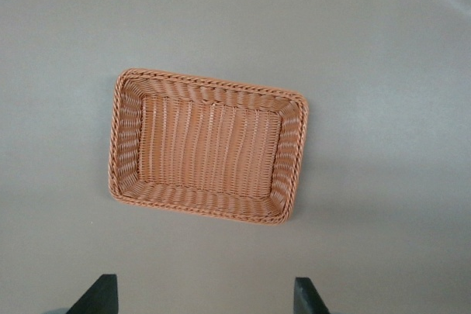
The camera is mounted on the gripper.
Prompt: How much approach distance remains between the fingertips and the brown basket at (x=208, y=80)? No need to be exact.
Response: The approach depth from the fingertips to the brown basket at (x=208, y=80) is about 38 centimetres.

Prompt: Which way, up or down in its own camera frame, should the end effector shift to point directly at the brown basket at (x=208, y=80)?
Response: In the camera picture, the jaws need to travel toward the brown basket at (x=208, y=80) by going up.

